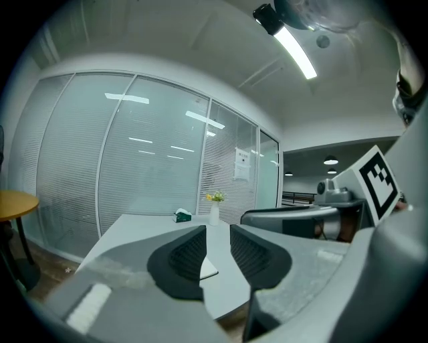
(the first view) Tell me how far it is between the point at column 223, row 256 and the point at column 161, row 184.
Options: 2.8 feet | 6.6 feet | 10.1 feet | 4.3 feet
2.8 feet
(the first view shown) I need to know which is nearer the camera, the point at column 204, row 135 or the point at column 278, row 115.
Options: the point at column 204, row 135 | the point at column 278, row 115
the point at column 204, row 135
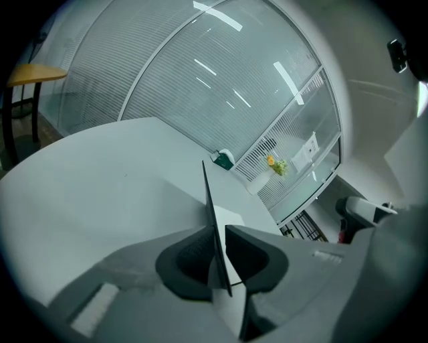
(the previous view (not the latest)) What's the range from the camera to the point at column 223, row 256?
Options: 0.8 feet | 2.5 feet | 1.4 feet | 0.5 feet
1.4 feet
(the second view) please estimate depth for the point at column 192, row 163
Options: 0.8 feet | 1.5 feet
1.5 feet
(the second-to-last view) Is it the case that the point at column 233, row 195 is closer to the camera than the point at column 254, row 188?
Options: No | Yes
Yes
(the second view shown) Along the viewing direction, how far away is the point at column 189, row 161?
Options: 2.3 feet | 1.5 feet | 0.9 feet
1.5 feet
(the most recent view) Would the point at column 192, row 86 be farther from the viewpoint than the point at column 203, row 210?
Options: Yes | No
Yes
